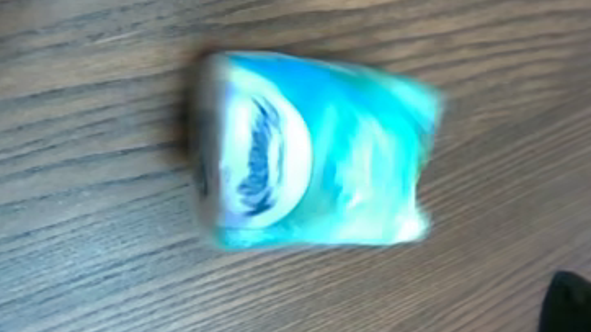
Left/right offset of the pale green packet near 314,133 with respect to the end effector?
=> Should be 2.6 centimetres right.
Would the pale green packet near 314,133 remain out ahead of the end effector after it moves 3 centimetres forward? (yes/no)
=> Yes.
